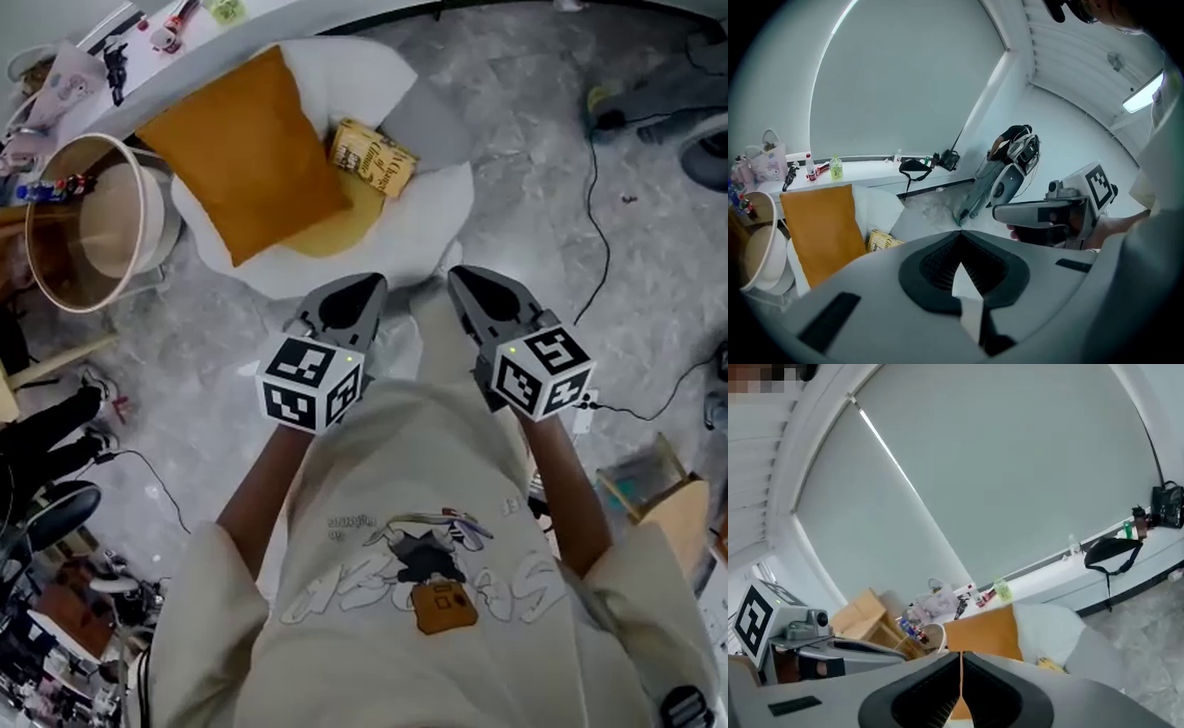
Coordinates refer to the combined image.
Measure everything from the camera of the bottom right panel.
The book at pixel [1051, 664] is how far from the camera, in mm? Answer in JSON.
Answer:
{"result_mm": 466}
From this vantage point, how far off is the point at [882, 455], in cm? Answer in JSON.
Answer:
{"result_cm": 115.6}
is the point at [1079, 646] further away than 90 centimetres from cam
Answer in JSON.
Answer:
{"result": false}
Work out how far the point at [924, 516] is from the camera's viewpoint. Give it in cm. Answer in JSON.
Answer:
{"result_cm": 121.0}
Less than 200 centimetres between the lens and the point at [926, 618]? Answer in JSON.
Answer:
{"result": true}
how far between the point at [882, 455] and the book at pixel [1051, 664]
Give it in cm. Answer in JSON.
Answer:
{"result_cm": 170.4}
